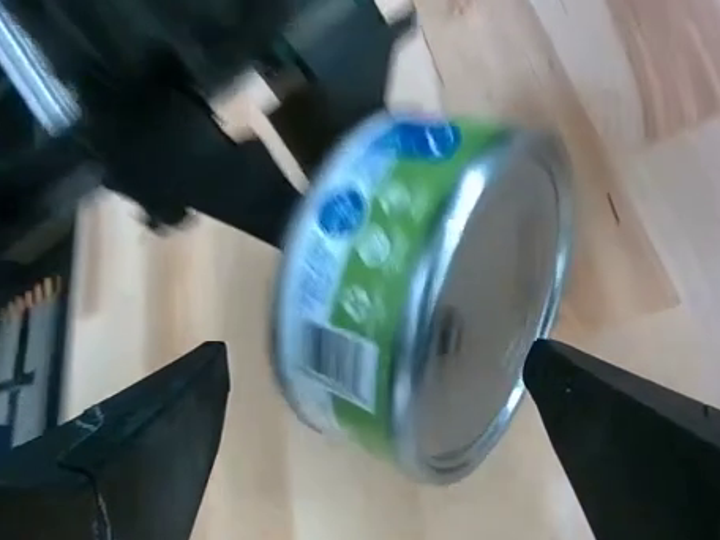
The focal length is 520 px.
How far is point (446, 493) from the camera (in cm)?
15.1
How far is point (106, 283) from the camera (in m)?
0.283
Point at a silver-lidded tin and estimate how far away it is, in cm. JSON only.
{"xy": [430, 237], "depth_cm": 8.7}
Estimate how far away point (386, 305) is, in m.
0.089
